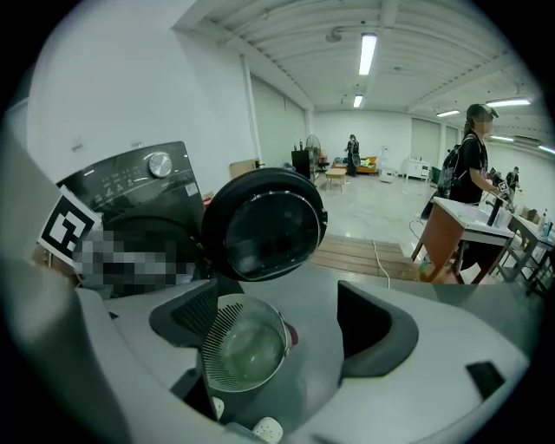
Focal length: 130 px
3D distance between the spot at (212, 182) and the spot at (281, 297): 1.27 m
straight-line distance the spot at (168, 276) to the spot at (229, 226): 0.27 m
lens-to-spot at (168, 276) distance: 0.33 m
